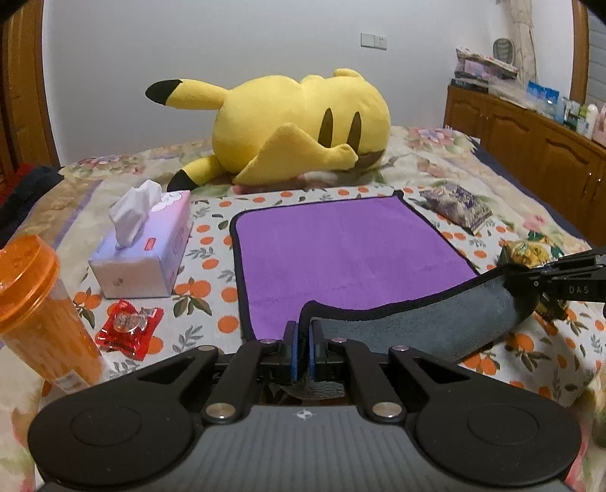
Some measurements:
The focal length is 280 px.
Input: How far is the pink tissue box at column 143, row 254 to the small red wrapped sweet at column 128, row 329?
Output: Approximately 77 millimetres.
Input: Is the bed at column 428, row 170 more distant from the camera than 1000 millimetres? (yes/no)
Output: No.
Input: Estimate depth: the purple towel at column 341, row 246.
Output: Approximately 358 millimetres.
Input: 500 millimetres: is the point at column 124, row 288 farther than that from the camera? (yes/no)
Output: No.
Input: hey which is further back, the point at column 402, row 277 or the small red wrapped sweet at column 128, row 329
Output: The point at column 402, row 277.
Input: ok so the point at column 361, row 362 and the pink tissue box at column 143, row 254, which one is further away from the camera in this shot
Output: The pink tissue box at column 143, row 254.
